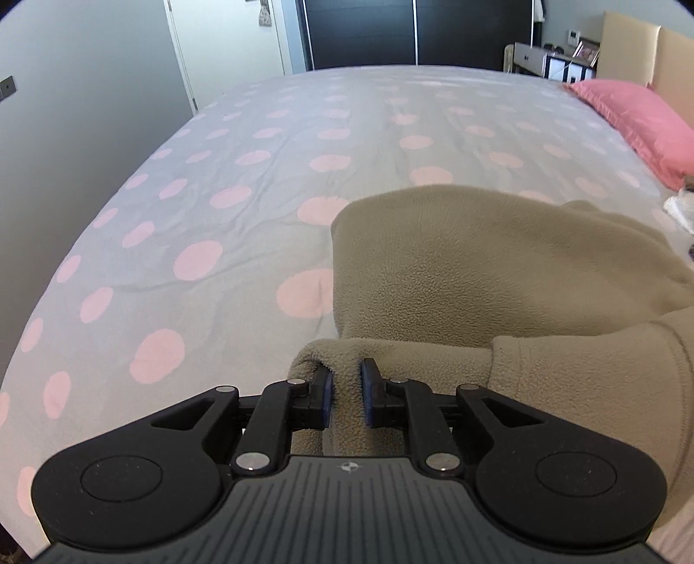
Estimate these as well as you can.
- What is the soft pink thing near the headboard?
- A pillow.
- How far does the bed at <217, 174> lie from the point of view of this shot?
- 577 mm
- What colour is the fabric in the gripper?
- It is a greyish beige.
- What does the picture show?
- A black gripper holds the edge of a piece of fabric over a bed in a bedroom.
